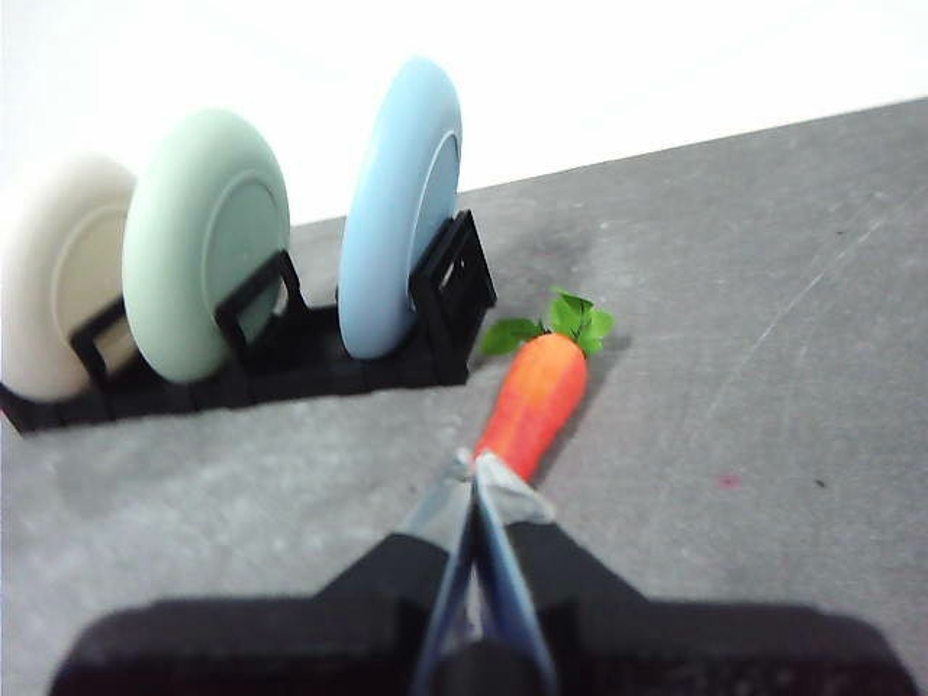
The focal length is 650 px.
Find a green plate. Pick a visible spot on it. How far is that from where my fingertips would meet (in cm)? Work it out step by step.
Where the fingertips would meet: at (474, 472), depth ≈ 13.4 cm
Green plate: at (196, 239), depth ≈ 40.6 cm
Ahead = object depth - fingertip depth = 40.6 - 13.4 = 27.2 cm
Right of the fingertips ≈ -17.3 cm
Down from the fingertips ≈ -9.2 cm
Total distance = sqrt(ahead^2 + right^2 + down^2) = sqrt(27.2^2 + (-17.3)^2 + (-9.2)^2) = 33.5 cm
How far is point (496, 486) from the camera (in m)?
0.114
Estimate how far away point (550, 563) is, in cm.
8.8
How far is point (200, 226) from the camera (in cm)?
40.9
